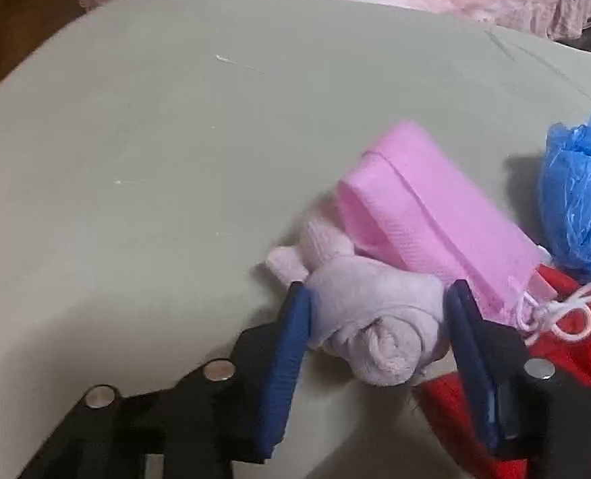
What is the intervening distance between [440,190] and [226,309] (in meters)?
0.09

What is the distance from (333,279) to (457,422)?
0.205ft

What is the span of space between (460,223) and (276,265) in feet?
0.21

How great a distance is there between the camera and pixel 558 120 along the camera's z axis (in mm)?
222

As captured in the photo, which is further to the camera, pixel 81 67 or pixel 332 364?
pixel 81 67

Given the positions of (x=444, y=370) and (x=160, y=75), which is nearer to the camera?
(x=444, y=370)

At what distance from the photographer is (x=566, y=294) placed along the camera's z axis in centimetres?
13.4

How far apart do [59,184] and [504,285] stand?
210mm

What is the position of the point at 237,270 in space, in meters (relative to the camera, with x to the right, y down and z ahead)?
(-0.023, 0.012, 0.162)

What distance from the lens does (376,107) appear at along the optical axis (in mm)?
226

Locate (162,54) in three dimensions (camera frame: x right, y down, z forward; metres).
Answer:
(-0.102, -0.129, 0.269)

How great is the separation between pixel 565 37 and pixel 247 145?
3.557 feet

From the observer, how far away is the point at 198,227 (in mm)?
175

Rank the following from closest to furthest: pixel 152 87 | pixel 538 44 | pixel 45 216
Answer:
pixel 45 216 → pixel 152 87 → pixel 538 44

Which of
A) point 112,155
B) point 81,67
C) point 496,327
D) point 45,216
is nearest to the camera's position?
point 496,327

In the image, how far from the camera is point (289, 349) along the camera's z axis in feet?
0.32

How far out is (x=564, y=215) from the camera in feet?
0.48

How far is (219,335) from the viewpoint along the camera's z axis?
0.478ft

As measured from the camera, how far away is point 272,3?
0.33 metres

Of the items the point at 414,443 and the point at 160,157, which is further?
the point at 160,157

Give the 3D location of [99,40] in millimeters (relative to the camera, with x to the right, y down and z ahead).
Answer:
(-175, -158, 294)

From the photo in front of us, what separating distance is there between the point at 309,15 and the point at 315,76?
0.337ft

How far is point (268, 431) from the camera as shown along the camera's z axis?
0.07m
